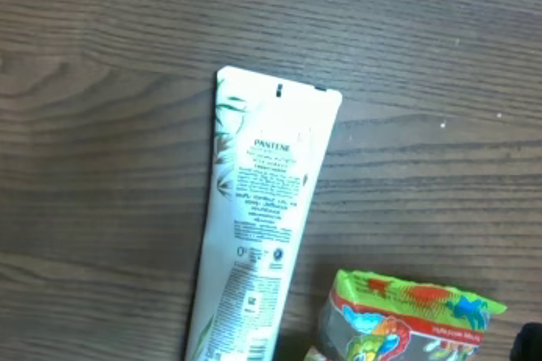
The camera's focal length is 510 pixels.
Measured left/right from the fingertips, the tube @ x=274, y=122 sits 23 mm to the right.
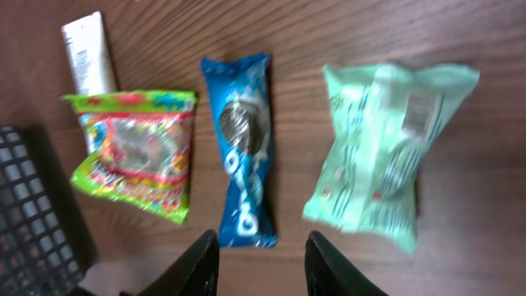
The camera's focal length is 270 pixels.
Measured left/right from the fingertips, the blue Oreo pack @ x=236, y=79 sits 20 mm to the left.
